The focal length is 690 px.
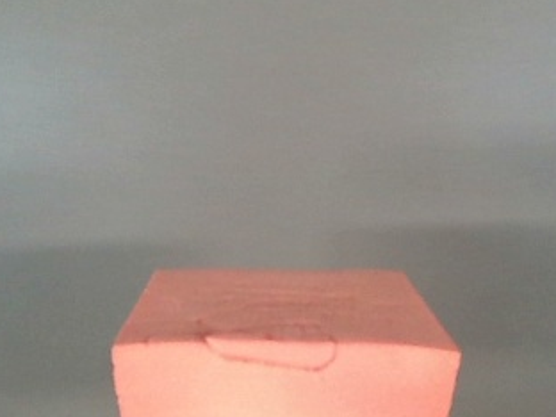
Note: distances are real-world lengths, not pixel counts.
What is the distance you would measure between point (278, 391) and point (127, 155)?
9.00 inches

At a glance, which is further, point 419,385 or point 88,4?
point 88,4

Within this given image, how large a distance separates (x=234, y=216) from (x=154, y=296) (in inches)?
7.22

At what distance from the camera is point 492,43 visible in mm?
327

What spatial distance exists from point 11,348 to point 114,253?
70 millimetres

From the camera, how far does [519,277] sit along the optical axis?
33.8 cm

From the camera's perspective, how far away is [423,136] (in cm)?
33.2

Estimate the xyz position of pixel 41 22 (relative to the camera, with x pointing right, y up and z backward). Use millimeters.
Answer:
(-110, 87, -331)

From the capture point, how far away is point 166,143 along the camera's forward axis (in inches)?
13.22

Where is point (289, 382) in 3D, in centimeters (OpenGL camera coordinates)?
(0.2, -3.2, -12.7)

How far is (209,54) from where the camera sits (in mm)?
331

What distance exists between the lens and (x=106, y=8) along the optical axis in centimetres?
33.0

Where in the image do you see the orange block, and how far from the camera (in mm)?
(286, 378), 127 mm

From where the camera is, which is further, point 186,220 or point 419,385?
point 186,220

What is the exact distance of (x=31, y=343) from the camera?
34.7cm

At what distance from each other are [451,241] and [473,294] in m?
0.03

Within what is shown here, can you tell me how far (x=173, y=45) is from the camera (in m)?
0.33
